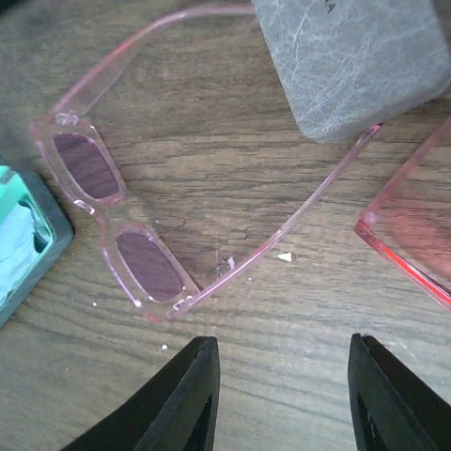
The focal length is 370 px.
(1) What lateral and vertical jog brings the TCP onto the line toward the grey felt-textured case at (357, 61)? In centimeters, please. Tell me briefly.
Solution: The move is 3.0cm to the right and 6.9cm up.
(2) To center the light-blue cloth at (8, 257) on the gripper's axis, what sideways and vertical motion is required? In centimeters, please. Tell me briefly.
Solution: It's 22.7cm to the left and 8.1cm down.
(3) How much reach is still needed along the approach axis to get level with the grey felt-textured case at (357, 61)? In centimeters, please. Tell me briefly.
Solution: Roughly 9.1cm.
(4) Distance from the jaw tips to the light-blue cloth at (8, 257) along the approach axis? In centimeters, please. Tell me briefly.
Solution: Close to 18.7cm.
